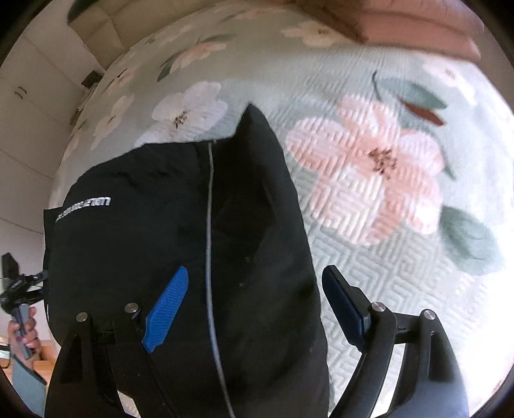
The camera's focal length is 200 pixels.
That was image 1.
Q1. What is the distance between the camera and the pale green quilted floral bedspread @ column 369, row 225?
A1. 179 mm

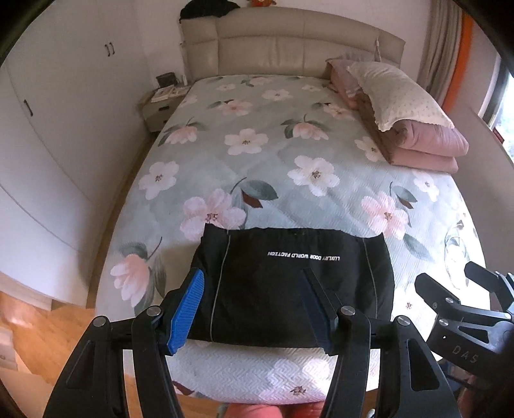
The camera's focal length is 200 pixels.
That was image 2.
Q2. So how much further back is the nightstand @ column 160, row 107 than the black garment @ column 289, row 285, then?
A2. 998 mm

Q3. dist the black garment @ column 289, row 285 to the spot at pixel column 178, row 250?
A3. 349 mm

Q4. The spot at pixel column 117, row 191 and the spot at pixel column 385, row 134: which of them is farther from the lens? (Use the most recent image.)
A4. the spot at pixel column 117, row 191

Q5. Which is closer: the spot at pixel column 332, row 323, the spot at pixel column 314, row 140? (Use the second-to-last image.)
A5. the spot at pixel column 332, row 323

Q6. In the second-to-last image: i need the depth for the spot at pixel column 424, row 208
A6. 163 mm

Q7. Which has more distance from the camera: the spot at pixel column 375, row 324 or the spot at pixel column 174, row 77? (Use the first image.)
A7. the spot at pixel column 174, row 77

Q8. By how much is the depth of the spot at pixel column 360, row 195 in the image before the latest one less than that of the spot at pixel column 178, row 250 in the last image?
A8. 379 mm

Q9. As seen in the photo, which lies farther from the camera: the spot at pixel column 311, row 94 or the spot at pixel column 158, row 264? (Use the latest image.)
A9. the spot at pixel column 311, row 94

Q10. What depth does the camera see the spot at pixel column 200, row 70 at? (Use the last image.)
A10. 1265 mm

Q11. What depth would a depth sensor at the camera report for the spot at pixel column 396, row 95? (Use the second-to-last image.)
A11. 209 mm

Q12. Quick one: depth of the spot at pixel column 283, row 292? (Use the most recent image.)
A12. 400 mm

